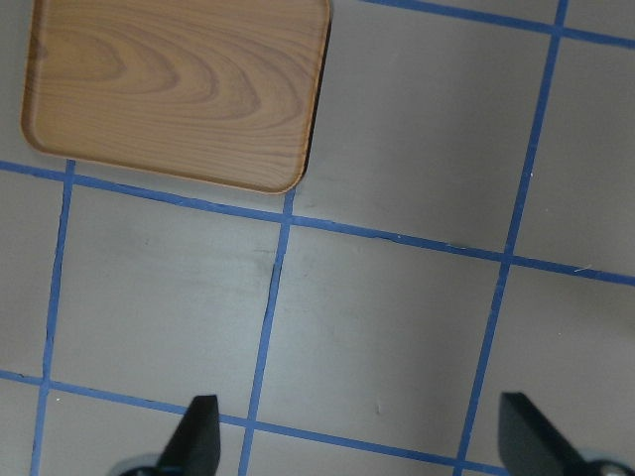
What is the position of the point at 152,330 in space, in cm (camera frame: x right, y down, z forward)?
(-19.0, 10.5, 51.5)

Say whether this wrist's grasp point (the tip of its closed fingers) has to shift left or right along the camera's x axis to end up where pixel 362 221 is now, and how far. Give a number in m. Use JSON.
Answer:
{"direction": "right", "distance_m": 0.032}

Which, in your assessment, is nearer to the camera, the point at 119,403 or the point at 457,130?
the point at 457,130

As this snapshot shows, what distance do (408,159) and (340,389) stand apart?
0.265 m

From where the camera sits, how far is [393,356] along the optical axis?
0.509 meters

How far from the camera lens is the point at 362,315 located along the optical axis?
1.659 ft

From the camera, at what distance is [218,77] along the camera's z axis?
0.483 metres

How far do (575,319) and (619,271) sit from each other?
0.069 metres

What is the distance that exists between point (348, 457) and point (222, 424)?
0.487 ft

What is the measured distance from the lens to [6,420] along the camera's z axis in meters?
0.533

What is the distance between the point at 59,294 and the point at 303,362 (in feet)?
0.935

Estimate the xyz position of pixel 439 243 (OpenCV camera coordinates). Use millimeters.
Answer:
(126, 7, 495)

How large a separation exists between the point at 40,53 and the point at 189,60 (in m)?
0.161

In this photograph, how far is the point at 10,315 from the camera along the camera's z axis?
1.705ft

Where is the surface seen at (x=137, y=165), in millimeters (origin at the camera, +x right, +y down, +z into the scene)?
(-199, -78, 495)

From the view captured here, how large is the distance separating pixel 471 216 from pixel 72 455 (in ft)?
1.745

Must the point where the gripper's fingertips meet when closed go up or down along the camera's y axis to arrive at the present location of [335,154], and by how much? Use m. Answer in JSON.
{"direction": "up", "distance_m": 0.147}

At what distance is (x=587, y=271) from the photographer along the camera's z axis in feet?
1.615

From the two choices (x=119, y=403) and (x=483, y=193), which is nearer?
(x=483, y=193)

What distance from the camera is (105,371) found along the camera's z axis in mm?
522

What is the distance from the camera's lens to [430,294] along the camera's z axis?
501 millimetres

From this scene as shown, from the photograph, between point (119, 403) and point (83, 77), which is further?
point (119, 403)

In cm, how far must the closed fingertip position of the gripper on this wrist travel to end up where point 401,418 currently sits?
39.2

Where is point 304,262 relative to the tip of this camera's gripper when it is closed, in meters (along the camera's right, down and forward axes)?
(-0.031, -0.031, 0.341)

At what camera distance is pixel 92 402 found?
526 millimetres
